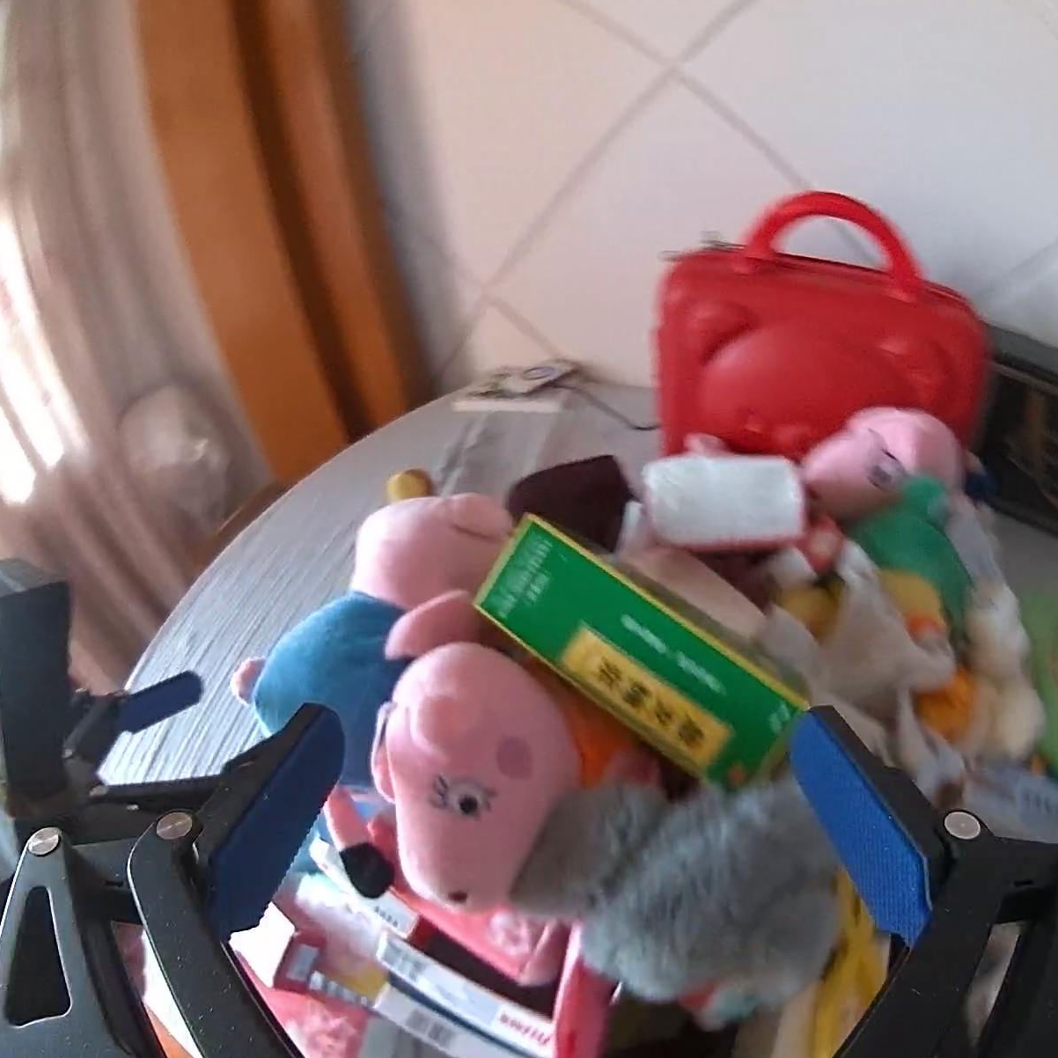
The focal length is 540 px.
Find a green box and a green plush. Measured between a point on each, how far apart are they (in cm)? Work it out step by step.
Green box: pixel (713, 705), depth ≈ 21.4 cm
Green plush: pixel (904, 534), depth ≈ 29.1 cm
Difference in the image plane ≈ 16.5 cm
Depth difference = 29.1 − 21.4 = 7.7 cm
Straight-line distance = √(difference in the image plane² + depth difference²) = √(16.5² + 7.7²) = 18.2 cm
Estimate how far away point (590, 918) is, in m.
0.168
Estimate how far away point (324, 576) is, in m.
0.566
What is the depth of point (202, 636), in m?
0.522
